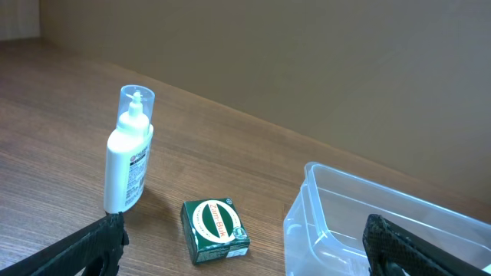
Along the image's vertical axis, the white bottle @ (130, 138) is displaced from the green Zam-Buk box @ (217, 238) in this direction: up.
For the white bottle @ (130, 138) to be centred across the width of the image, it must move to the right.
Looking at the green Zam-Buk box @ (217, 238), you'd find the gripper off to the right in this shot.
